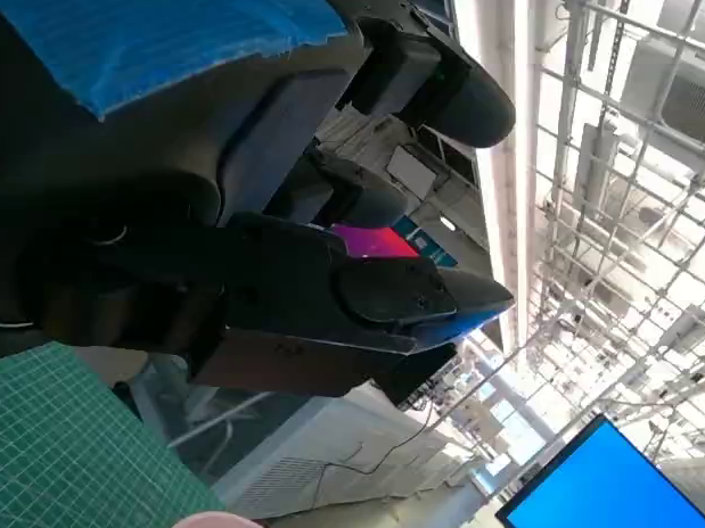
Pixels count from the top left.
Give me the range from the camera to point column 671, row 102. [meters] 2.25 m.
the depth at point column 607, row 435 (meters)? 0.93 m.
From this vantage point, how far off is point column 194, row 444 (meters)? 1.25 m.
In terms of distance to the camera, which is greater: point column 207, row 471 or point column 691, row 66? Point column 691, row 66.
